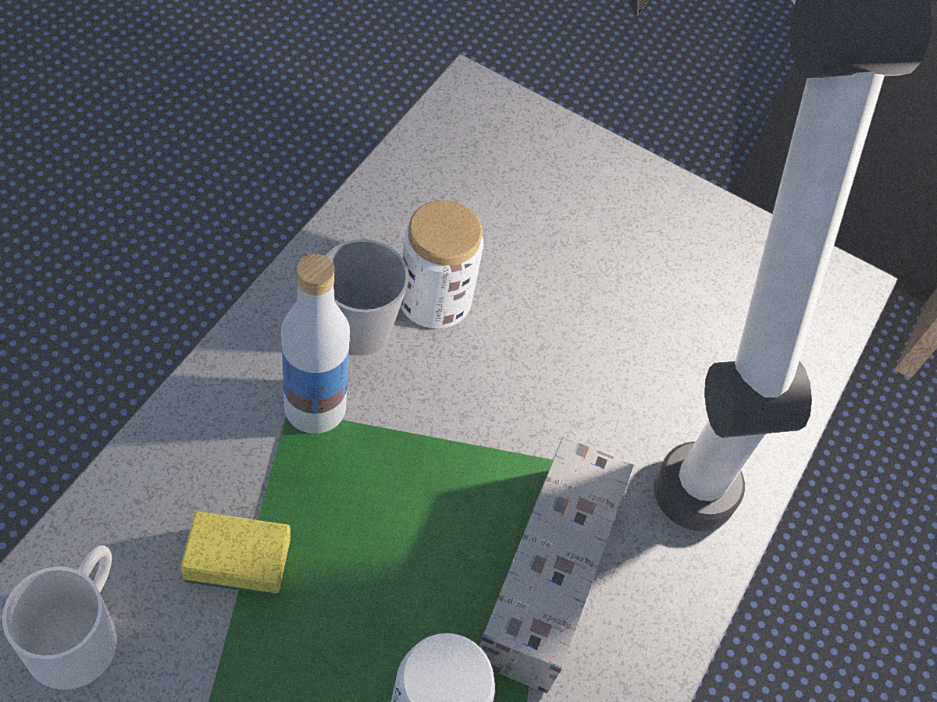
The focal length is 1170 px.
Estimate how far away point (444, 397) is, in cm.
117.2
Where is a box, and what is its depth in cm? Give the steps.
Pixel: (555, 565)
Edge pixels: (512, 678), (602, 452)
Apparent size = sqrt((602 - 512)**2 + (678 - 452)**2) = 243 px
Actual size ~ 21.7 cm
Depth = focal length * actual size / apparent size = 1170 * 21.7 / 243 = 104.5 cm
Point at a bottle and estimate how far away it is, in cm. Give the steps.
Pixel: (315, 350)
Edge pixels: (282, 343), (348, 343)
Apparent size = 348 - 282 = 66 px
Actual size ~ 5.7 cm
Depth = focal length * actual size / apparent size = 1170 * 5.7 / 66 = 101.0 cm
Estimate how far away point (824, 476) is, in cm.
202.8
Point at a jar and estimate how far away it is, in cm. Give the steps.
Pixel: (441, 263)
Edge pixels: (404, 260), (478, 268)
Apparent size = sqrt((478 - 404)**2 + (268 - 260)**2) = 74 px
Actual size ~ 7.2 cm
Depth = focal length * actual size / apparent size = 1170 * 7.2 / 74 = 113.8 cm
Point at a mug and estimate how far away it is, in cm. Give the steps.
Pixel: (62, 622)
Edge pixels: (47, 567), (93, 680)
Apparent size = sqrt((93 - 47)**2 + (680 - 567)**2) = 122 px
Actual size ~ 10.6 cm
Depth = focal length * actual size / apparent size = 1170 * 10.6 / 122 = 101.7 cm
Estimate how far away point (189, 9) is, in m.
2.45
